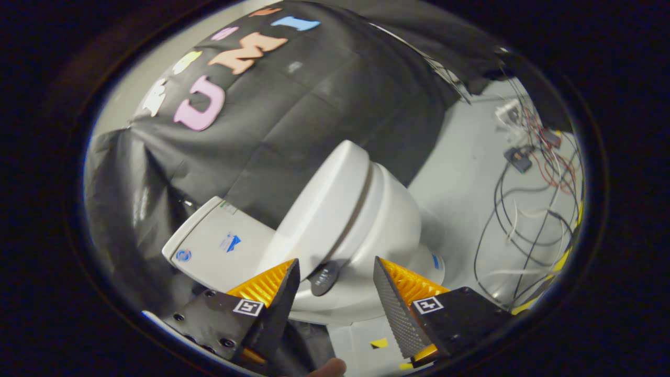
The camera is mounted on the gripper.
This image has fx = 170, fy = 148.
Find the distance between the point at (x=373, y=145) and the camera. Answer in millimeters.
Close to 698 mm.
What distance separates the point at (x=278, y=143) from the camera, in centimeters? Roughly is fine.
Roughly 66 cm from the viewpoint.
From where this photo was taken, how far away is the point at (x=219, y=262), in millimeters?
It's roughly 347 mm from the lens.
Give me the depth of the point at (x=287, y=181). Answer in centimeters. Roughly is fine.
The camera is 72 cm from the point at (x=287, y=181).
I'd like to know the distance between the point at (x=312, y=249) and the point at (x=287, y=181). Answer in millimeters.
They're about 620 mm apart.
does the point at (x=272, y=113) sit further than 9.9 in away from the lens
Yes
